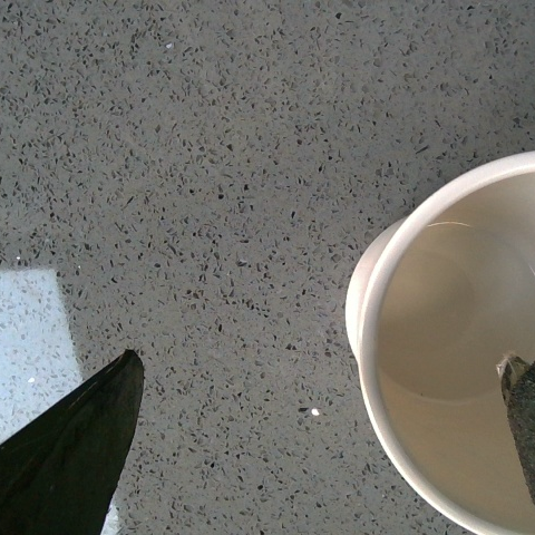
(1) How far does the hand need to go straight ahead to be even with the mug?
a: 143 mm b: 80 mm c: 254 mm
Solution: b
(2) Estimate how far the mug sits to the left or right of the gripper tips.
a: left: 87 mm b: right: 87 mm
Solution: b
